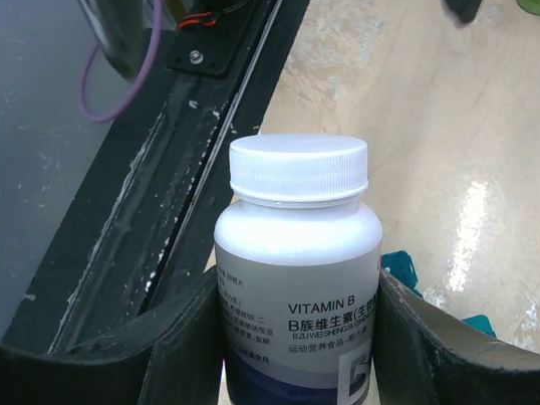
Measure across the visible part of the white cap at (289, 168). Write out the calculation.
Actual size ≈ 3.6 cm
Endpoints: (230, 168), (366, 168)
Apparent size = 366 - 230 = 136 px
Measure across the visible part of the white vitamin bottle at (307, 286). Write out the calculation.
Actual size ≈ 4.5 cm
Endpoints: (219, 286), (376, 286)
Apparent size = 376 - 219 = 157 px
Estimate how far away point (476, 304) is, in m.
0.29
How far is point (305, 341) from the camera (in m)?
0.10
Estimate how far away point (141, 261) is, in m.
0.34
